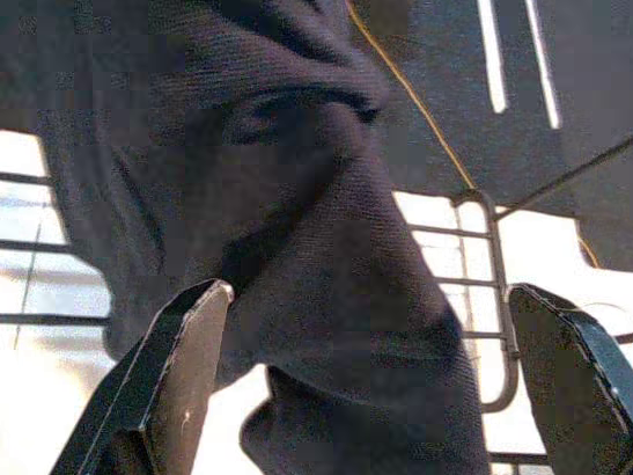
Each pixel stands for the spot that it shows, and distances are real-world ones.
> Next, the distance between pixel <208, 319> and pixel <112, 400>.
roughly 2.8 cm
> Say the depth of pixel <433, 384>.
roughly 11.6 cm
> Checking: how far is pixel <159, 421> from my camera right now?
roughly 7.0 cm
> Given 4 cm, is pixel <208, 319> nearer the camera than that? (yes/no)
no
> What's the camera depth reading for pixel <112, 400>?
roughly 6.9 cm
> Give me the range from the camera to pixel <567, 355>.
roughly 8.2 cm
